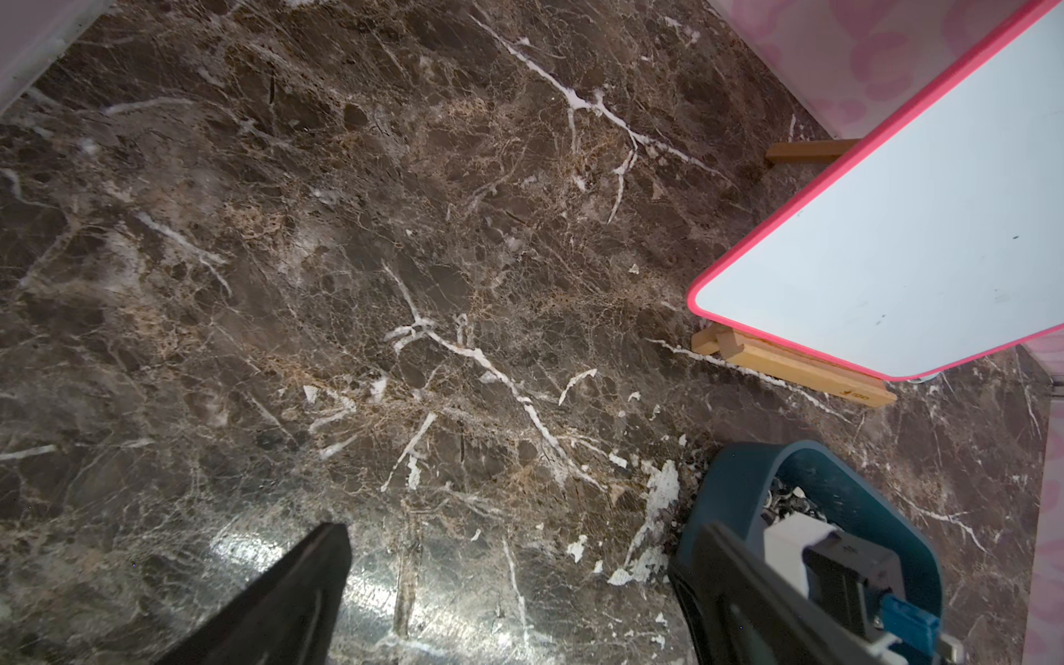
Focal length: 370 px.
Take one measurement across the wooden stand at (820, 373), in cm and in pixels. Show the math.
Actual size ~ 19.0 cm
Opposite edges: (695, 334), (896, 397)
Size in the image = sqrt((896 - 695)**2 + (397 - 334)**2) = 211 px
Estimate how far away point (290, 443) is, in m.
0.224
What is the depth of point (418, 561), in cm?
24.2
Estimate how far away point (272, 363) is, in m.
0.224
